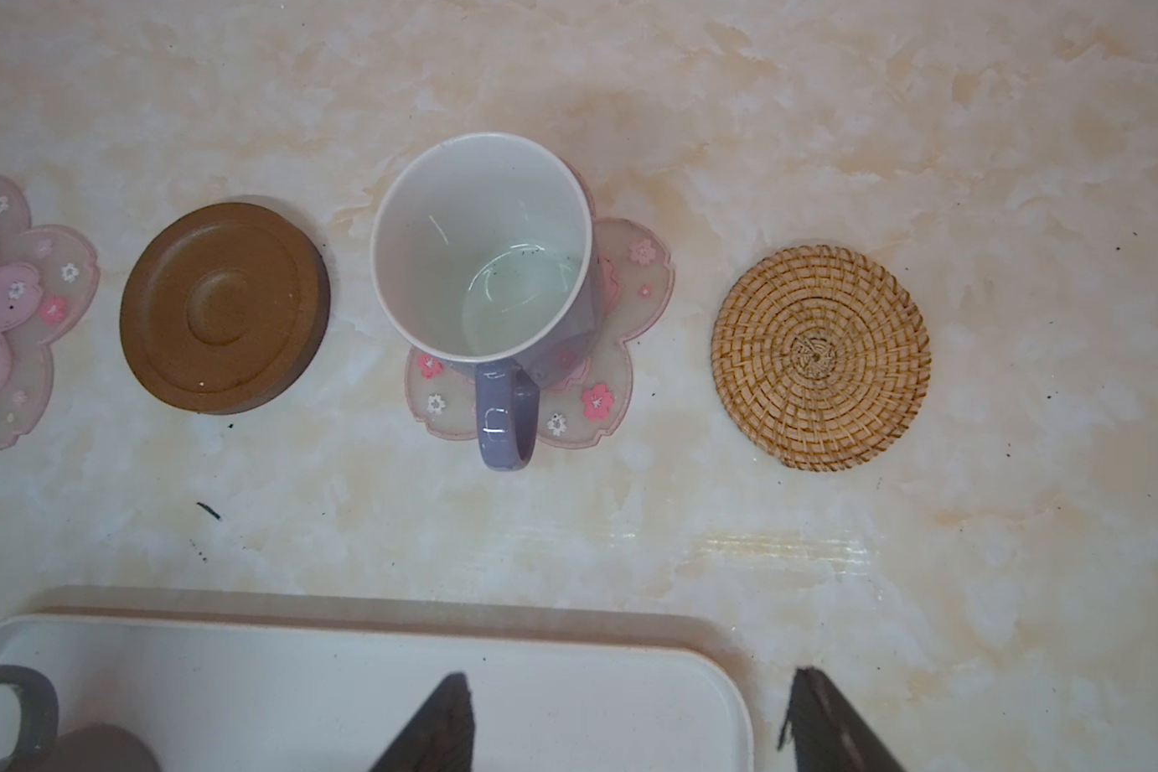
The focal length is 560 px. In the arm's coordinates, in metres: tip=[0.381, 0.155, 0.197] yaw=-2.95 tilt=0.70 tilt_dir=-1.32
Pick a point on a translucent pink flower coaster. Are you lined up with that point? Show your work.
Translucent pink flower coaster: at (642, 285)
Where the gripper would land, going straight down: (645, 596)
Gap right in the image: about -0.001 m
Gap up in the image: about 0.149 m
Image right, in the arm's axes = (cos(yaw), sin(yaw)) = (cos(-2.95), sin(-2.95)) = (-0.982, -0.190)
Image up, in the arm's axes = (-sin(yaw), cos(yaw)) = (0.190, -0.982)
Move = gap right * image right + gap up * image up = -0.001 * (-0.982, -0.190) + 0.149 * (0.190, -0.982) = (0.029, -0.146) m
Target = tip + move = (0.381, 0.155) + (0.029, -0.146) = (0.410, 0.009) m
Length of the move = sqrt(0.029^2 + (-0.146)^2) = 0.149 m
Lined up (within 0.02 m)? 0.149 >= 0.02, so no
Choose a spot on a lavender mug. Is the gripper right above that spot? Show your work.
Lavender mug: at (485, 251)
Where the gripper would land, going straight down: (645, 596)
Gap right in the image: about -0.082 m
Gap up in the image: about 0.161 m
Image right, in the arm's axes = (cos(yaw), sin(yaw)) = (cos(-2.95), sin(-2.95)) = (-0.982, -0.190)
Image up, in the arm's axes = (-sin(yaw), cos(yaw)) = (0.190, -0.982)
Move = gap right * image right + gap up * image up = -0.082 * (-0.982, -0.190) + 0.161 * (0.190, -0.982) = (0.111, -0.143) m
Target = tip + move = (0.381, 0.155) + (0.111, -0.143) = (0.492, 0.012) m
Length of the move = sqrt(0.111^2 + (-0.143)^2) = 0.181 m
Lined up (within 0.02 m)? 0.181 >= 0.02, so no
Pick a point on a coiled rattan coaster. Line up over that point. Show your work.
Coiled rattan coaster: at (820, 355)
Where the gripper would land, going straight down: (645, 596)
Gap right in the image: about 0.090 m
Gap up in the image: about 0.111 m
Image right, in the arm's axes = (cos(yaw), sin(yaw)) = (cos(-2.95), sin(-2.95)) = (-0.982, -0.190)
Image up, in the arm's axes = (-sin(yaw), cos(yaw)) = (0.190, -0.982)
Move = gap right * image right + gap up * image up = 0.090 * (-0.982, -0.190) + 0.111 * (0.190, -0.982) = (-0.067, -0.126) m
Target = tip + move = (0.381, 0.155) + (-0.067, -0.126) = (0.314, 0.029) m
Length of the move = sqrt((-0.067)^2 + (-0.126)^2) = 0.143 m
Already lined up (within 0.02 m)? 0.143 >= 0.02, so no
